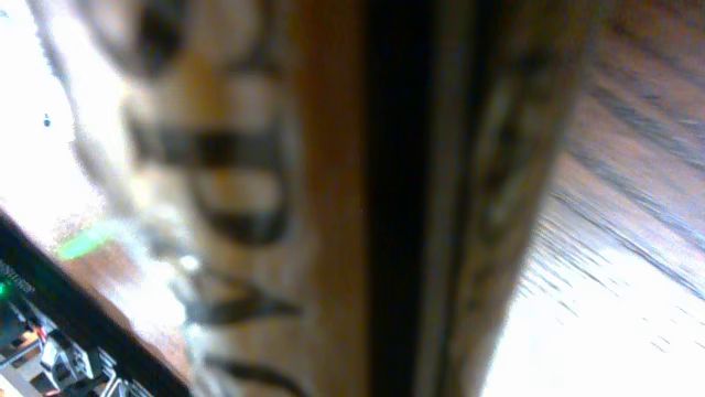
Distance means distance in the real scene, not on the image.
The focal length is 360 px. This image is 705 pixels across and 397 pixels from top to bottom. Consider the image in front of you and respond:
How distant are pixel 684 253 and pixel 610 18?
5.3cm

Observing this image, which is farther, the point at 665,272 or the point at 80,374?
the point at 80,374

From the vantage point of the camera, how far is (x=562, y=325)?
0.100m

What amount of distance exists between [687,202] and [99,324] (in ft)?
1.299

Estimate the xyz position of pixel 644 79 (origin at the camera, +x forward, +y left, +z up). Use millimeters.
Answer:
(68, -57, 22)

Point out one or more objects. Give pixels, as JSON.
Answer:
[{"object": "blurred packet", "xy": [253, 199]}]

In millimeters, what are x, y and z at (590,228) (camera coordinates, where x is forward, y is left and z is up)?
(85, -58, -8)

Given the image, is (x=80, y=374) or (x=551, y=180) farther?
(x=80, y=374)

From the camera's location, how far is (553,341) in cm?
10.3

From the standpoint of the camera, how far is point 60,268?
12.62 inches

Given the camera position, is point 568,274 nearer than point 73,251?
Yes

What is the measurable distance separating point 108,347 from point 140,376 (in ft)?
0.125

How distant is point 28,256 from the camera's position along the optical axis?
0.326 m

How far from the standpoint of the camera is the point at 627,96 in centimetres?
7.0

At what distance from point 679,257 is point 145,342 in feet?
1.134

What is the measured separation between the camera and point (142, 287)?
24.0cm

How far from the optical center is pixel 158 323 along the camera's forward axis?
0.853 feet

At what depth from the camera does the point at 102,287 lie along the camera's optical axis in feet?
0.937
